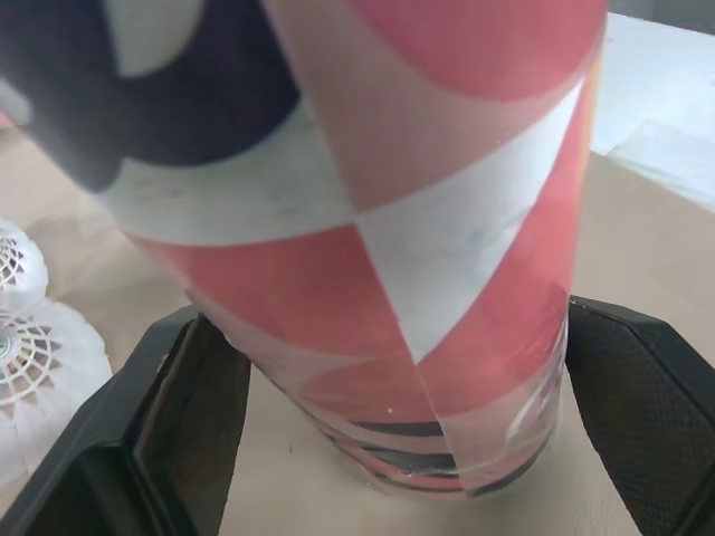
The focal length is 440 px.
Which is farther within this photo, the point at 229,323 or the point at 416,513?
the point at 416,513

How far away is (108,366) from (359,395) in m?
0.119

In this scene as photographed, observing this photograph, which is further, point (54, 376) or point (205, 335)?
point (54, 376)

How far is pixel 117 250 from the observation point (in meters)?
0.189

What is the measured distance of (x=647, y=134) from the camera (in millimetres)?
150

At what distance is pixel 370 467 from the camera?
85 mm

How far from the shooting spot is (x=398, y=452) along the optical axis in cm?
7.4

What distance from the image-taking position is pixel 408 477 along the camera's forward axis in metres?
0.082

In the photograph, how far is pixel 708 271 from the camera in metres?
0.106

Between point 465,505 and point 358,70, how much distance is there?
8.1 cm

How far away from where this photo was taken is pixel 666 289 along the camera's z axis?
106 millimetres

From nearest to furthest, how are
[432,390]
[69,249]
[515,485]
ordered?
[432,390] → [515,485] → [69,249]

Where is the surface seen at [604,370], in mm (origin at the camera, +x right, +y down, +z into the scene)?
(43, 17, 74)

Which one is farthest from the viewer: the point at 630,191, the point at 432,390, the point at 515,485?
the point at 630,191

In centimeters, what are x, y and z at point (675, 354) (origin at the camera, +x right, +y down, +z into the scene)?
(4.7, 1.2, 6.4)

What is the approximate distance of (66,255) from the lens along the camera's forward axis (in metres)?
0.200

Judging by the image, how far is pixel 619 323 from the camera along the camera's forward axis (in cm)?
7.1

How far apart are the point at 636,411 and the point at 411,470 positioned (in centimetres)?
3.9

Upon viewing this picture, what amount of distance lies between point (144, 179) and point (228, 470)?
0.165 feet

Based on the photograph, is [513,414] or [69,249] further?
[69,249]

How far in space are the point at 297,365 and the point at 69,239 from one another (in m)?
0.195

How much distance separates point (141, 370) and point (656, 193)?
0.473 feet

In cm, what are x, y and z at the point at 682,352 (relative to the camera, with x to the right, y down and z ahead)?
(4.8, 1.2, 6.4)
